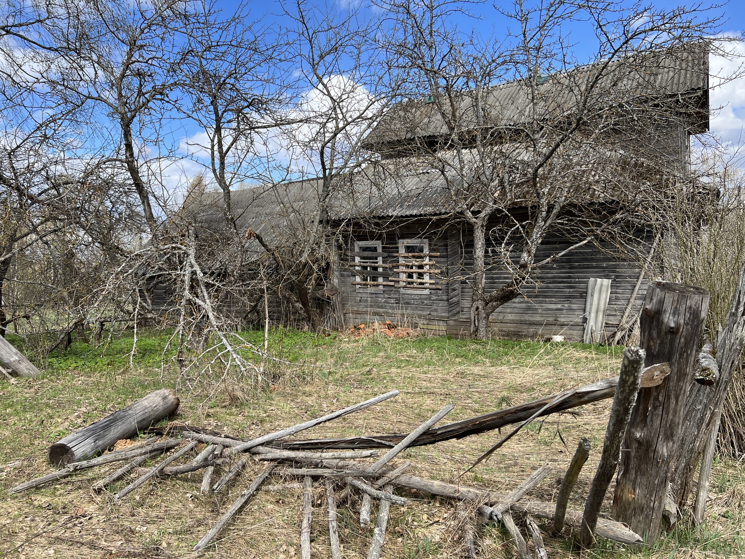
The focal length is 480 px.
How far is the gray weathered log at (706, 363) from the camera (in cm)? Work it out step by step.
Edges: (709, 339), (698, 383)
Actual size ≈ 24.9 cm
Size in the image = √((709 − 698)² + (383 − 339)²) = 45 px
Distance = focal length × actual size ÷ size in the image = 480 × 24.9 ÷ 45 = 265.6 cm
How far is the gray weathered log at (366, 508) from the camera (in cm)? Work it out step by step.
Edges: (366, 493), (363, 528)
Actual size ≈ 23.4 cm
Size in the image = √((366 − 363)² + (528 − 493)²) = 35 px
Distance = focal length × actual size ÷ size in the image = 480 × 23.4 ÷ 35 = 320.9 cm
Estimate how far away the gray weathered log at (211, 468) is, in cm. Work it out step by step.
Edges: (220, 444), (202, 493)
Actual size ≈ 41.9 cm
Size in the image = √((220 − 202)² + (493 − 444)²) = 52 px
Distance = focal length × actual size ÷ size in the image = 480 × 41.9 ÷ 52 = 386.8 cm
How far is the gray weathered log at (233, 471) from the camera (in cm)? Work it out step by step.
Edges: (249, 455), (213, 492)
Actual size ≈ 41.0 cm
Size in the image = √((249 − 213)² + (492 − 455)²) = 52 px
Distance = focal length × actual size ÷ size in the image = 480 × 41.0 ÷ 52 = 378.5 cm
